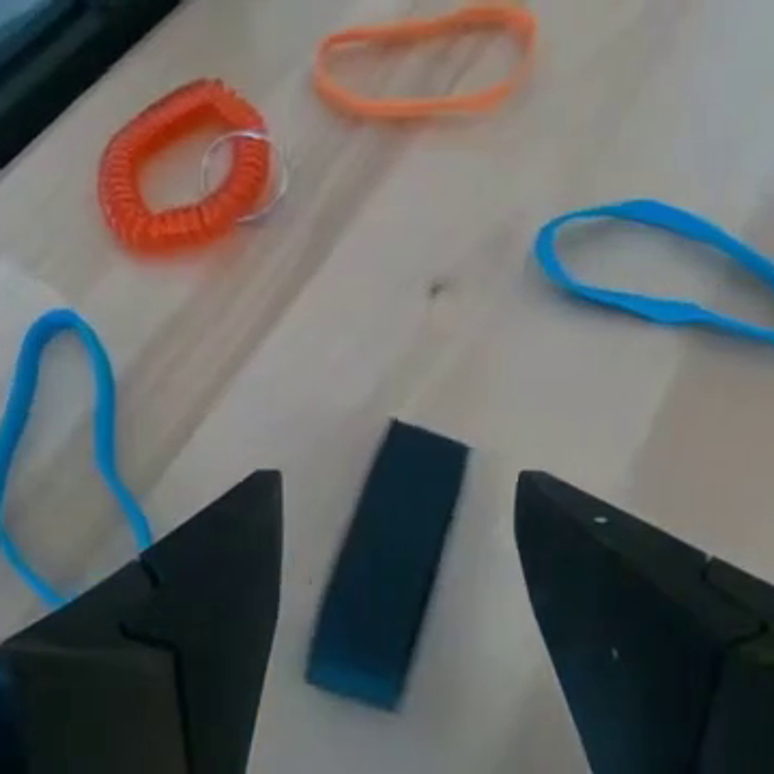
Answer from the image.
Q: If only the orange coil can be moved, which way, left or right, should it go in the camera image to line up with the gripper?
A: right
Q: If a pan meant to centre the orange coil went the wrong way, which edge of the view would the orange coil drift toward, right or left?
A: left
